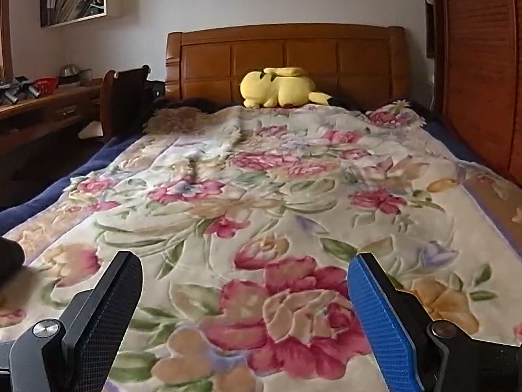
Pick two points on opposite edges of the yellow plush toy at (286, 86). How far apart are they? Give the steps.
Real span ≈ 36.6 cm
Opposite edges: (240, 88), (314, 85)
Apparent span = √((314 − 240)² + (88 − 85)²) = 74 px
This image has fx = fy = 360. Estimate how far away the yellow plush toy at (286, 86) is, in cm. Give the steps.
Distance = focal length × real span ÷ apparent span = 360 × 36.6 ÷ 74 = 178.1 cm
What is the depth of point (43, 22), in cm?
186.3
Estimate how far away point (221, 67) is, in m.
1.96
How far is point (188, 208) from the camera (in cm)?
75.2
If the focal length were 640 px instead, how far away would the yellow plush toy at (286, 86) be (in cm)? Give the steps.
Distance = focal length × real span ÷ apparent span = 640 × 36.6 ÷ 74 = 316.5 cm
